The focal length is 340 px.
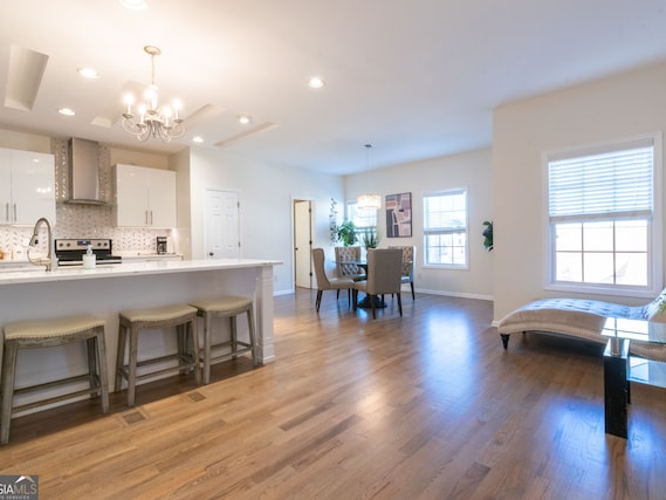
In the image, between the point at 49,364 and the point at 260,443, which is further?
the point at 49,364

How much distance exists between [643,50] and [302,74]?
9.60 feet

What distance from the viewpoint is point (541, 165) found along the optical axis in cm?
376

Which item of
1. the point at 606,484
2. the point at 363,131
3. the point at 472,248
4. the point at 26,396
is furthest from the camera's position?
the point at 472,248

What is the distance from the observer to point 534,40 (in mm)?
2697

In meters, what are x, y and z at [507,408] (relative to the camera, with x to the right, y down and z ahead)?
(1.12, 1.01, 2.19)

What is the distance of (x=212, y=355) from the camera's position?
10.1 feet

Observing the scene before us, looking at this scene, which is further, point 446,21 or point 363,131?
point 363,131

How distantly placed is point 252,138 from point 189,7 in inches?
121

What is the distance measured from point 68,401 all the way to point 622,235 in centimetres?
493

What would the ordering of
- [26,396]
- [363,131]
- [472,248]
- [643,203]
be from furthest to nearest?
[472,248] → [363,131] → [643,203] → [26,396]

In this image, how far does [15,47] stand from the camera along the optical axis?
2891 mm

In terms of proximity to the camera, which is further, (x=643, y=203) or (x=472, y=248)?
(x=472, y=248)

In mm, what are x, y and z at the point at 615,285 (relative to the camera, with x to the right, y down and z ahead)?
(2863, 355, 3445)

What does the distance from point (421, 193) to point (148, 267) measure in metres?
5.54

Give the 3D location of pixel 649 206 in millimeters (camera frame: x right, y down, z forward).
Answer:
(3010, -413, 3228)

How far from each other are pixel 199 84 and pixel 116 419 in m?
2.99

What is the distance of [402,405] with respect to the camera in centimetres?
226

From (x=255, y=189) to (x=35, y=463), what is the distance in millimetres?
5313

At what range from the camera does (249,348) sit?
300cm

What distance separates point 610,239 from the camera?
3.47m

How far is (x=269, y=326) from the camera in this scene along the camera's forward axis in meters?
3.19

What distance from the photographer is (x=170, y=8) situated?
90.6 inches
